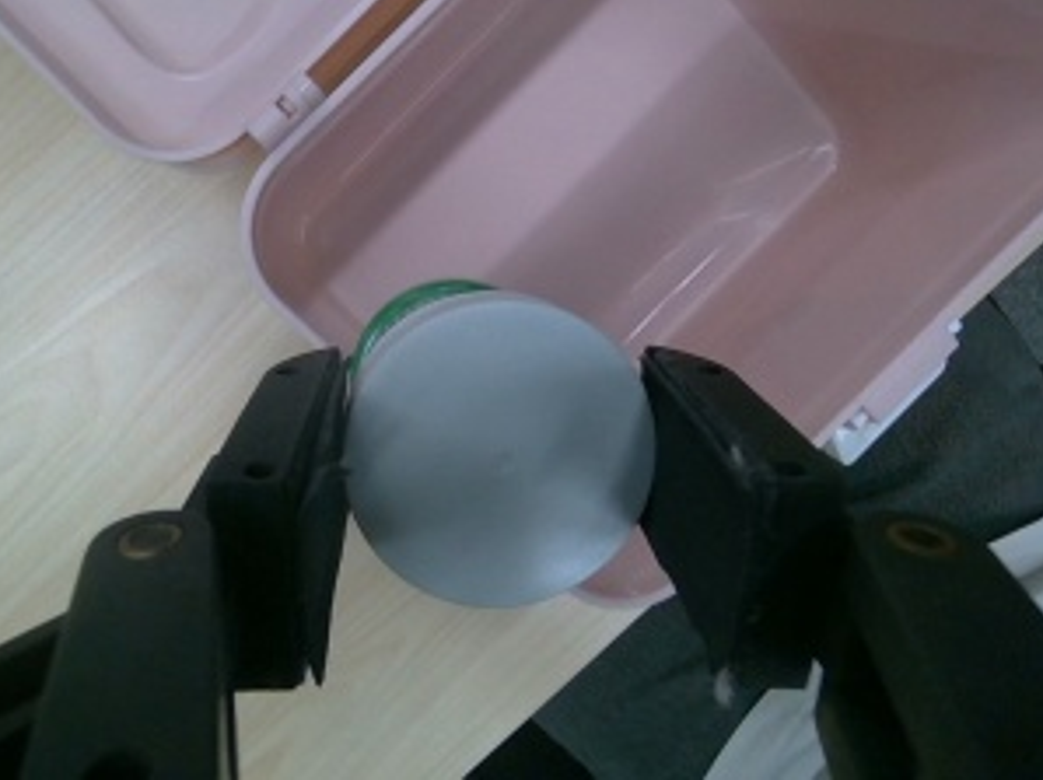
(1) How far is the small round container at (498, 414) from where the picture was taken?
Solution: 9.4 centimetres.
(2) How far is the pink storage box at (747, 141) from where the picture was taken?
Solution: 32.2 centimetres.
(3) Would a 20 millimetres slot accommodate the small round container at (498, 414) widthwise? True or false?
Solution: False.
